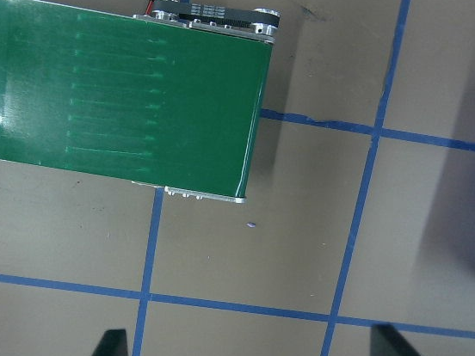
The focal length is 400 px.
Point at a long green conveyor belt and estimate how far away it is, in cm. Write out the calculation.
Location: (48, 84)
Opposite edges: (78, 170), (105, 13)
Size in pixels = √((105 - 78)² + (170 - 13)²) = 159 px
Physical size ≈ 14.6 cm
Distance from the camera = focal length × physical size / size in pixels = 400 × 14.6 / 159 = 36.7 cm
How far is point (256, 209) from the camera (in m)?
0.47
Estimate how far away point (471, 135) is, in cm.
46.9
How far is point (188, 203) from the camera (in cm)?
46.7
